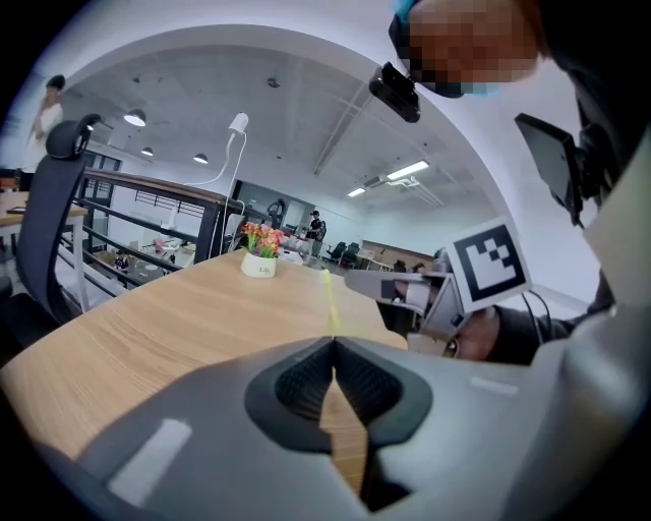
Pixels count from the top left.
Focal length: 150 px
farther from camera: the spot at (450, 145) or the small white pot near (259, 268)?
The spot at (450, 145).

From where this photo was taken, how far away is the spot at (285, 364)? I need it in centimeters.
6.7cm.

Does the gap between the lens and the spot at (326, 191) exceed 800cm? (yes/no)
No.

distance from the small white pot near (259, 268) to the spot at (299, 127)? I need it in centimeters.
435.7cm.

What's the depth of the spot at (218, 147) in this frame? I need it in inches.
150.6in.

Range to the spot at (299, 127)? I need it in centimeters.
314.0cm.

